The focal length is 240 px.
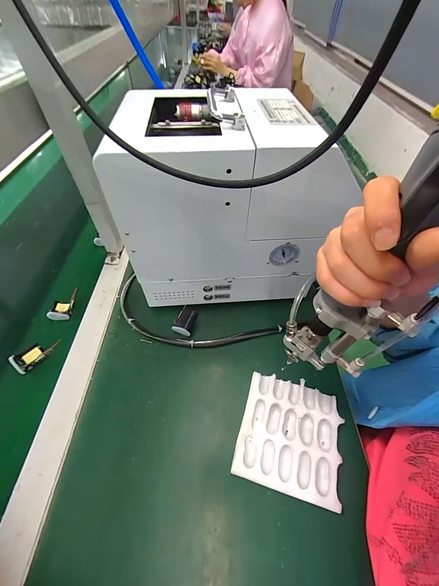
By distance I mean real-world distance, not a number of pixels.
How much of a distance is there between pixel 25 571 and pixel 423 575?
376 millimetres

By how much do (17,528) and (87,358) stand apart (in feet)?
0.673

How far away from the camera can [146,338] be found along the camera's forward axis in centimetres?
42.9

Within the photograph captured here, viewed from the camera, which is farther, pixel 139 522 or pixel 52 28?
pixel 52 28

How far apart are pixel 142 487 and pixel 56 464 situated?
0.121 metres

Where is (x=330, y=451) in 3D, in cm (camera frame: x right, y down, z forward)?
(14.2, 20.4, 31.4)

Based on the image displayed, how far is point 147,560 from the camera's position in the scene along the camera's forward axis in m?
0.268

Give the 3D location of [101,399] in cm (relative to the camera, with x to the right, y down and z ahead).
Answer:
(-17.6, 15.9, 36.4)

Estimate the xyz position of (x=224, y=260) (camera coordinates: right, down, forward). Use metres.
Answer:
(0.007, -0.049, 0.374)

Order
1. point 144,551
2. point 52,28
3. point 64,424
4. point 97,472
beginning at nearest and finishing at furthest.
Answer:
point 144,551, point 97,472, point 64,424, point 52,28

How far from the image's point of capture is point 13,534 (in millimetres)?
277

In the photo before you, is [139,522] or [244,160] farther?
[139,522]

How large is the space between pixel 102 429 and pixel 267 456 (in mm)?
228

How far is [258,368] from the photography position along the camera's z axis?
0.396 m

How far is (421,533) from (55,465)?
404 mm

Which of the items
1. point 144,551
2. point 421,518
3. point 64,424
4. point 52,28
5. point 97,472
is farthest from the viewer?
point 52,28

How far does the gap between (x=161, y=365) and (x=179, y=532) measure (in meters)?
0.204

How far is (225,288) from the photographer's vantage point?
430mm

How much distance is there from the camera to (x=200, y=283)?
413 mm

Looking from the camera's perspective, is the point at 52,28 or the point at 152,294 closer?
the point at 152,294

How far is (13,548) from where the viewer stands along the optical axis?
27.0cm

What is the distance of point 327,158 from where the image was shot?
261 mm
